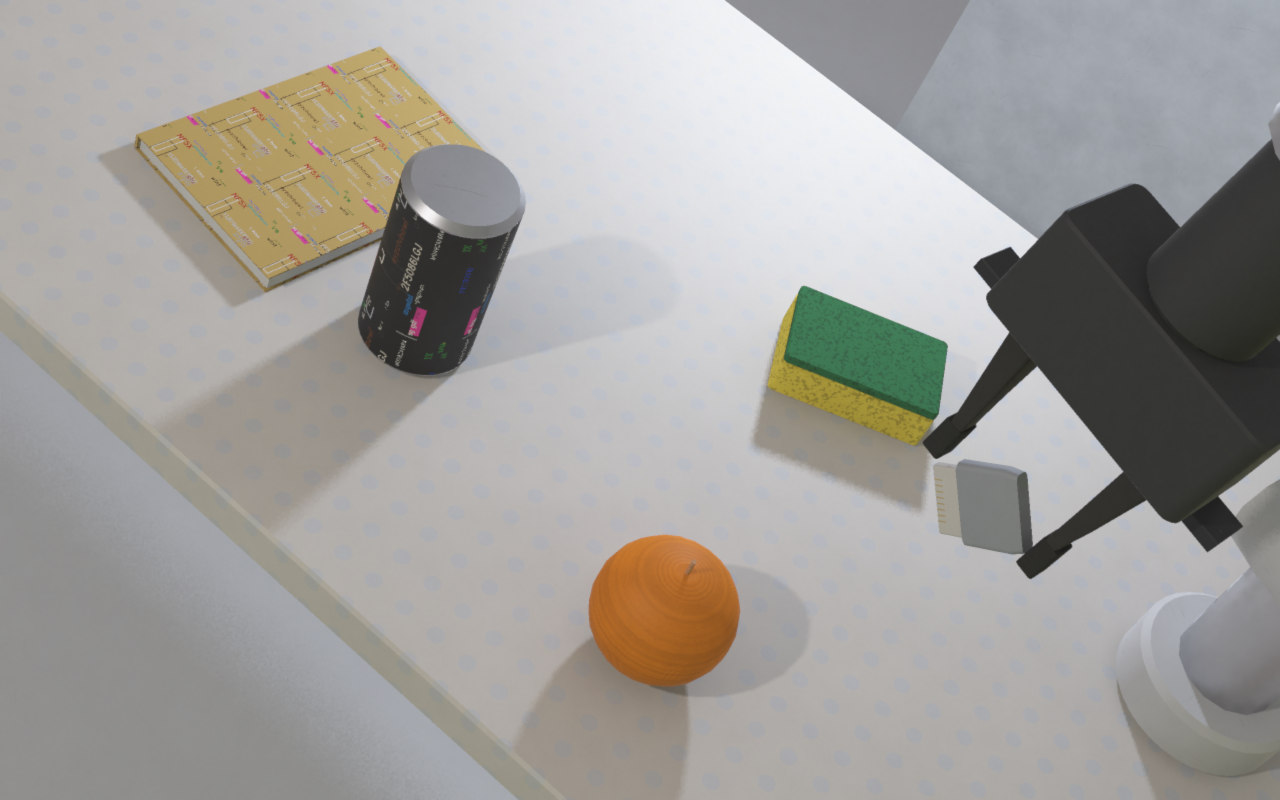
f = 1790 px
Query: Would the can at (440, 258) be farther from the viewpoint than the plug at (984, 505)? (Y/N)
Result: Y
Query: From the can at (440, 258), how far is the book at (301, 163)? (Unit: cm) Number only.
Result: 17.6
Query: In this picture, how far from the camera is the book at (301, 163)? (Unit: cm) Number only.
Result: 104.7
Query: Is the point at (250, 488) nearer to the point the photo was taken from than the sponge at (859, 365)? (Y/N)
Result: Y
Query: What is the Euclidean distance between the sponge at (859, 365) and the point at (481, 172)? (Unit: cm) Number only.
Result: 26.9
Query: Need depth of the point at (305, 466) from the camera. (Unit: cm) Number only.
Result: 93.0
